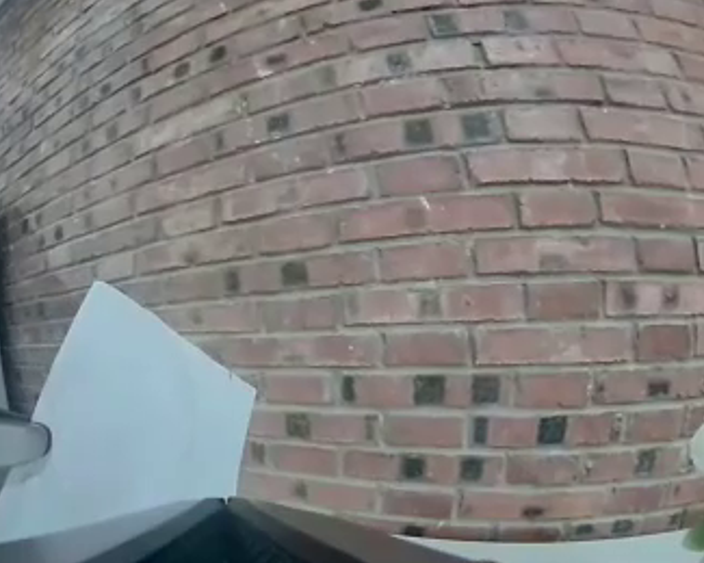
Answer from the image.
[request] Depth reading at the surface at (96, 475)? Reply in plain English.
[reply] The range from the camera to the surface at (96, 475) is 13.8 cm.
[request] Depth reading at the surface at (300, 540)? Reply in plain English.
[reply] The range from the camera to the surface at (300, 540) is 6.4 cm.
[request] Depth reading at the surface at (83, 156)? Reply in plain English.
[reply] The range from the camera to the surface at (83, 156) is 54.8 cm.
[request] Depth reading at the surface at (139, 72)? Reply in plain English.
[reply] The range from the camera to the surface at (139, 72) is 53.6 cm.
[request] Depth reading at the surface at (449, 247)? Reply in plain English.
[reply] The range from the camera to the surface at (449, 247) is 46.0 cm.
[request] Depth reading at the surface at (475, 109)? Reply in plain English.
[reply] The range from the camera to the surface at (475, 109) is 46.3 cm.
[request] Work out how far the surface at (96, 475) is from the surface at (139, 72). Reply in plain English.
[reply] The surface at (96, 475) and the surface at (139, 72) sit about 73.6 cm from each other.
